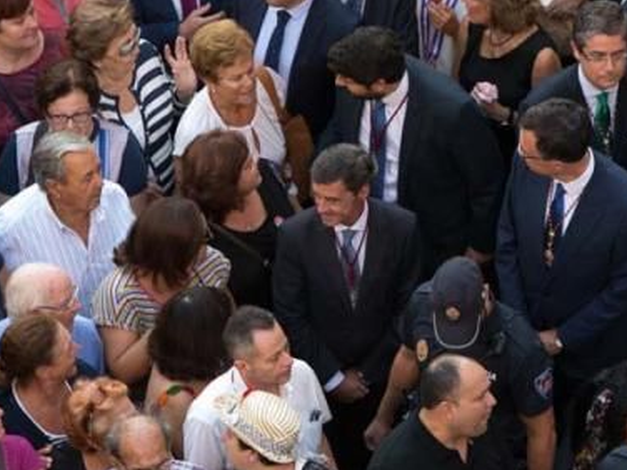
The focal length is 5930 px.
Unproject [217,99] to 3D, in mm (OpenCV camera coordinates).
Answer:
(-330, -467, 20391)

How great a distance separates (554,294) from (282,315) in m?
0.95

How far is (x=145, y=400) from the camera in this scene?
19109mm

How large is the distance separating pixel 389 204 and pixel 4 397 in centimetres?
209

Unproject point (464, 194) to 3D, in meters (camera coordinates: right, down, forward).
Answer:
(0.53, -0.14, 20.81)

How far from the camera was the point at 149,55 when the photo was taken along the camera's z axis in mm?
20975

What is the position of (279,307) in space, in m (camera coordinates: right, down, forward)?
(-0.11, 0.24, 19.77)

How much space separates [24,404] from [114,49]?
2.48 m

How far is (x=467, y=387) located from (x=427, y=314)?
104 cm

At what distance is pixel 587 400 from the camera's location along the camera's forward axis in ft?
66.7

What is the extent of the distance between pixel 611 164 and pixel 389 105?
0.98 meters

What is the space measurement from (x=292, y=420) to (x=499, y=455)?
1.20m

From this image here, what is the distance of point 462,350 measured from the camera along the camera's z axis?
1873 cm

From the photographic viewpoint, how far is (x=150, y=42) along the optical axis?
21.3 metres

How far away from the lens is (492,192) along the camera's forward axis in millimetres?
20756

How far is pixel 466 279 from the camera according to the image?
60.9 ft

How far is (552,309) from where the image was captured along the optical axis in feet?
66.0

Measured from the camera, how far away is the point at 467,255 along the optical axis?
2095cm
